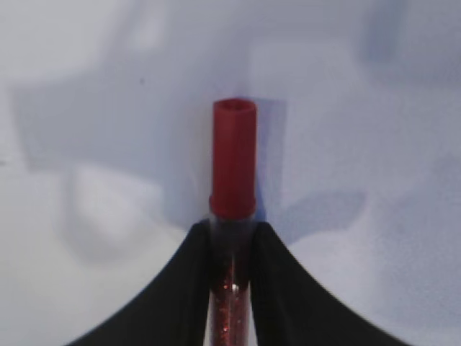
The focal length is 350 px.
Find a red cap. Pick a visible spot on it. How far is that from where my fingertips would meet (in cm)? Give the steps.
Where the fingertips would meet: pixel (228, 234), depth ~ 12.1 cm
Red cap: pixel (233, 201), depth ~ 10.2 cm
Forward = object depth - fingertip depth = 10.2 - 12.1 = -1.9 cm
Right of the fingertips ~ 0.1 cm
Down from the fingertips ~ -1.3 cm
Distance = sqrt(forward**2 + right**2 + down**2) = sqrt((-1.9)**2 + 0.1**2 + (-1.3)**2) = 2.3 cm
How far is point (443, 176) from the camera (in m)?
0.111
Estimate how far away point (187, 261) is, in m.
0.091
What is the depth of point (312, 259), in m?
0.128
